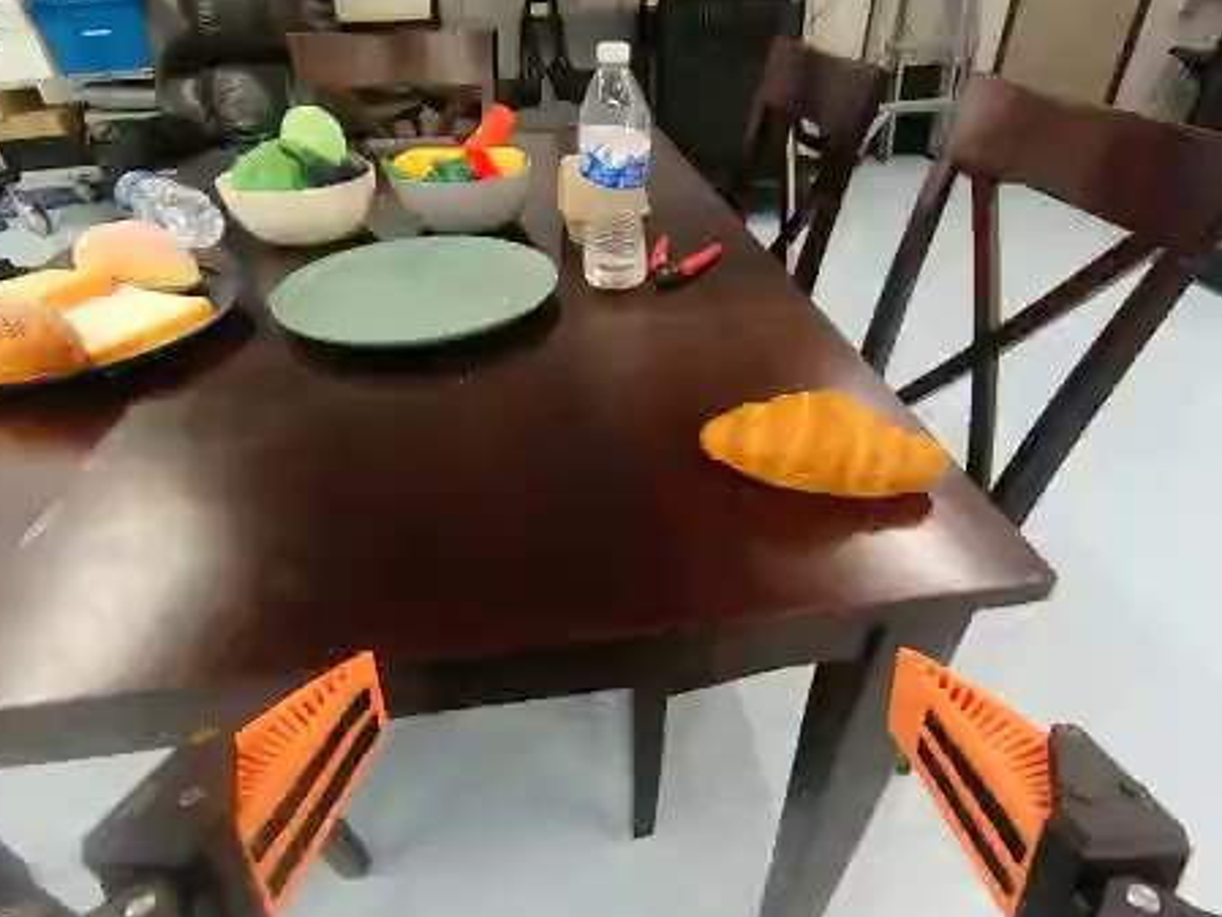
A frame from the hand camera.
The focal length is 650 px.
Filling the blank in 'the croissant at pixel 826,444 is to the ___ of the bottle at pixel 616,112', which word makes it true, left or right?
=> right
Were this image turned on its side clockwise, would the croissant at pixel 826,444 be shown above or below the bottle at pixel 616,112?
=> below
